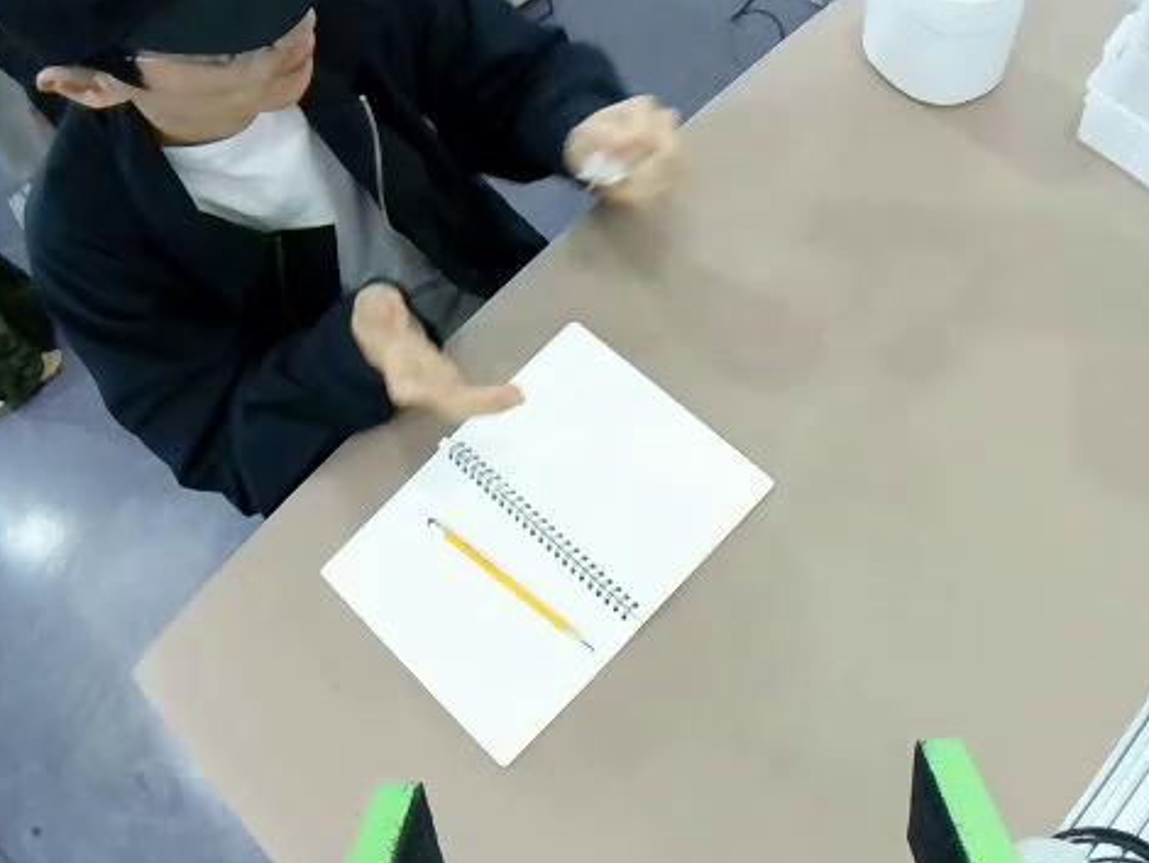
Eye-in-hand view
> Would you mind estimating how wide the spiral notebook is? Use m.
0.276m
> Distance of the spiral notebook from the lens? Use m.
0.645m
